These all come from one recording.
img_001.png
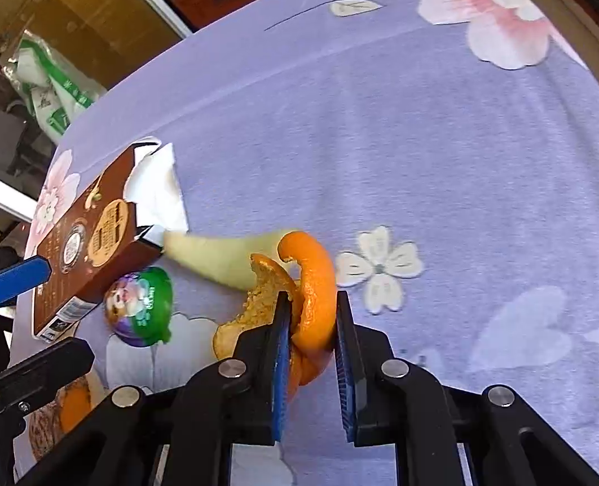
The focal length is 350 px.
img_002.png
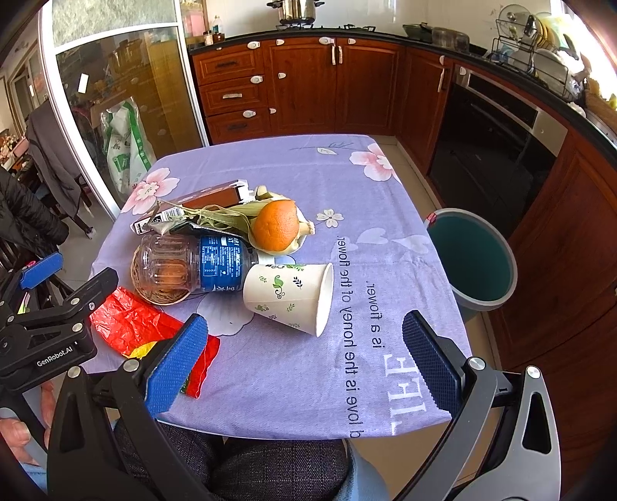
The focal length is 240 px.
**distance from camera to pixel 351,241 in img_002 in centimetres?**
33.1

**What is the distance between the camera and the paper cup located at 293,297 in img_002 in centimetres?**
21.6

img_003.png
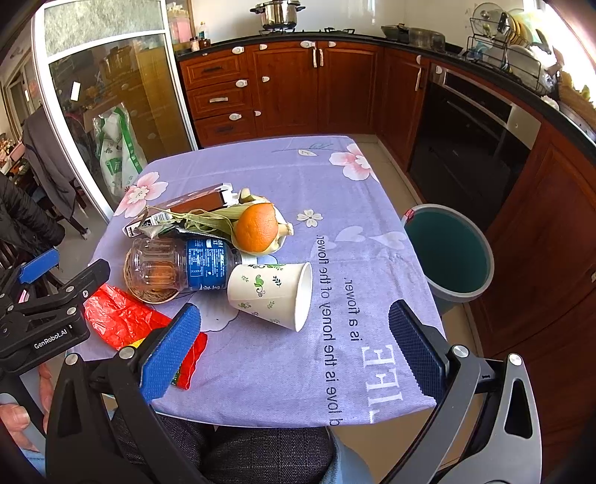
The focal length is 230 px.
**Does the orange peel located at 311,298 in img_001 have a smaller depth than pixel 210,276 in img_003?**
yep

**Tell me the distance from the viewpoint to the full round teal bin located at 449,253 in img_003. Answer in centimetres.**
49.2

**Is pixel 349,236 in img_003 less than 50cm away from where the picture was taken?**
yep

